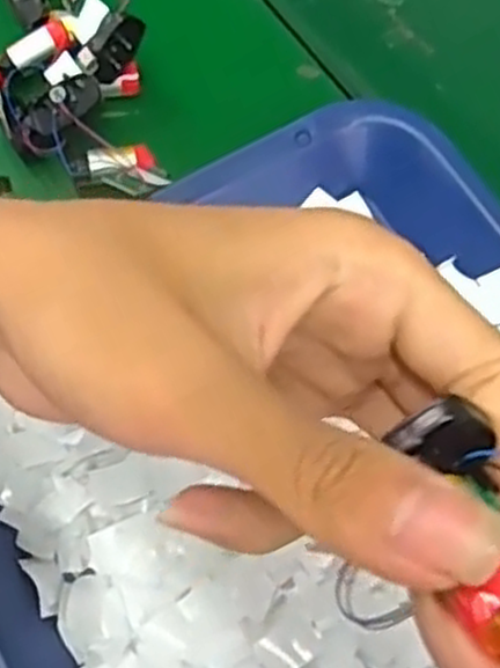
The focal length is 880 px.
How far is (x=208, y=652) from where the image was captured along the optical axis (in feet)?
1.029

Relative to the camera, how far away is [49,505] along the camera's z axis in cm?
32.5

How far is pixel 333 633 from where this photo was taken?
31.3 cm

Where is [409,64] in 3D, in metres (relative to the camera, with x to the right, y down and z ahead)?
(0.077, -0.132, 0.429)

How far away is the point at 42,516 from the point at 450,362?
0.624ft

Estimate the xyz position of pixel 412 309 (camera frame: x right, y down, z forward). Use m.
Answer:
(0.033, -0.005, 0.183)

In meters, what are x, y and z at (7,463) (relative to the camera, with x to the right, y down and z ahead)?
(-0.091, 0.048, 0.331)

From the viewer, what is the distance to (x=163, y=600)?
31.9cm

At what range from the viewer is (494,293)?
14.12 inches

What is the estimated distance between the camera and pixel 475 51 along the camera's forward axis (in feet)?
1.417

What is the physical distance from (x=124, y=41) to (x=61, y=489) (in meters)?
0.193

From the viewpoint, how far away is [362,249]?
184 mm

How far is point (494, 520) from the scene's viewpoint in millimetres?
143

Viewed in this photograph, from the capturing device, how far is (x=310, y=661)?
31.0cm
